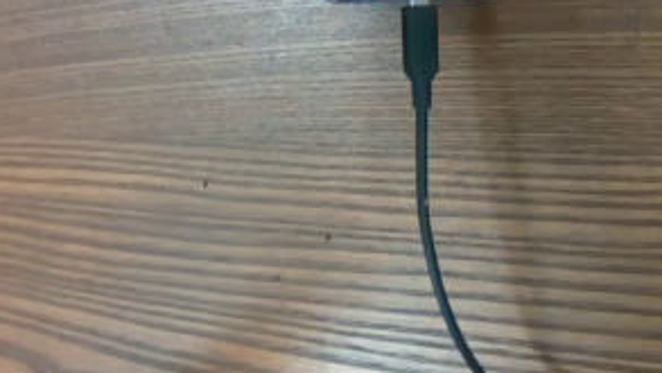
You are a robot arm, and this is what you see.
the spot at (552, 14) depth value = 24.8 centimetres
the spot at (335, 304) ↔ the spot at (145, 134) distance = 11.7 centimetres
the spot at (335, 304) z distance from camera = 32.2 centimetres
the spot at (213, 308) distance from viewpoint = 35.6 centimetres
